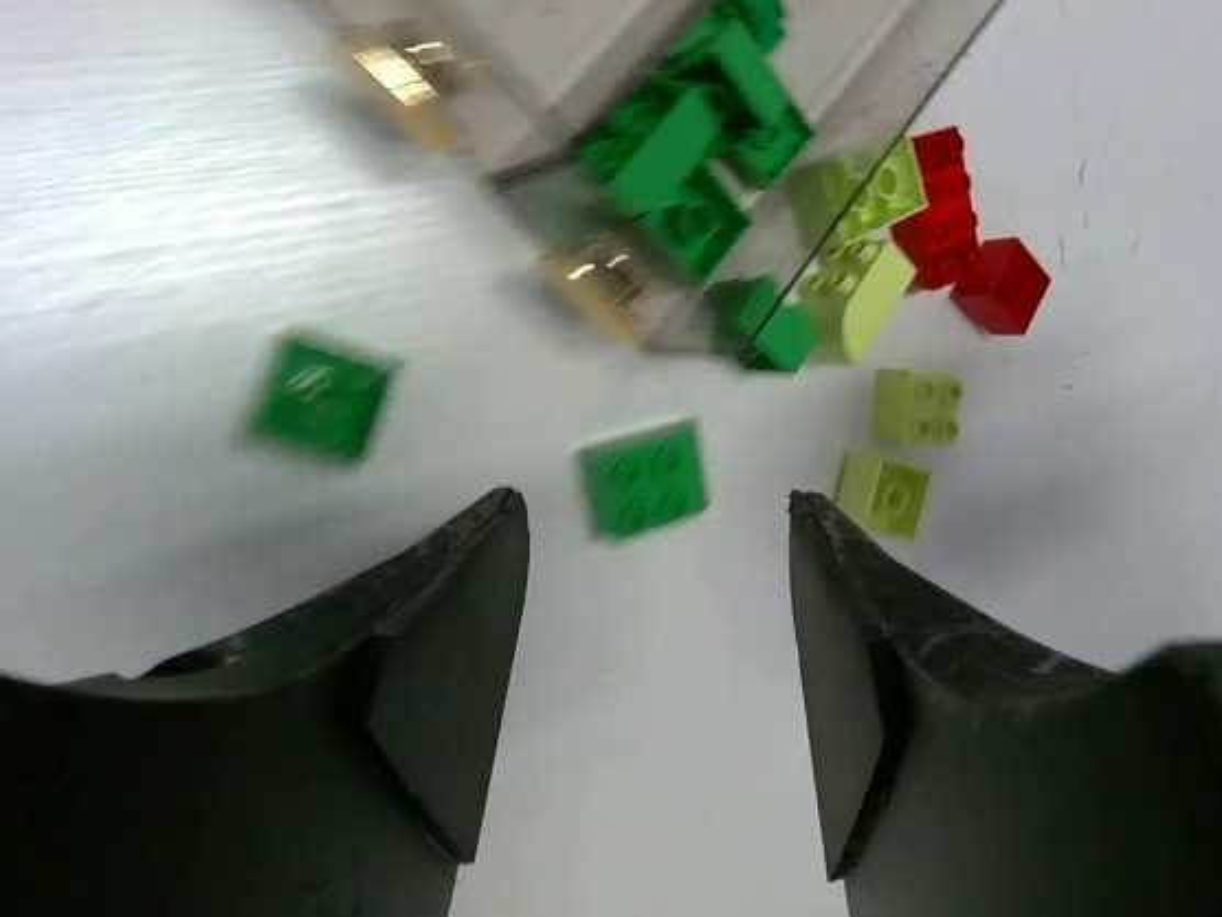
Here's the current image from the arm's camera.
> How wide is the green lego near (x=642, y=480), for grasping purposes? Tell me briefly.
1.7 in, roughly.
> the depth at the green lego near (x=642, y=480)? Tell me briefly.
Looks like 11.7 in.
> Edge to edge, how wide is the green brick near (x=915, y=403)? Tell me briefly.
That'd be about 1.5 in.
